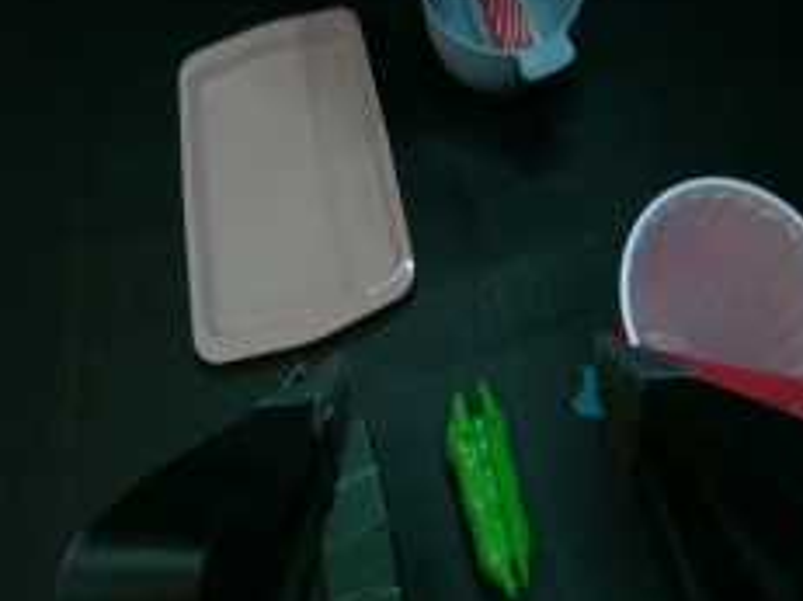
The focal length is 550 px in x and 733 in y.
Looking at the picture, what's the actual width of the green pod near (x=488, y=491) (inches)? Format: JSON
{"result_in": 1.3}

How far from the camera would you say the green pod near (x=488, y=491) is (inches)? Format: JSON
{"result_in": 11.8}

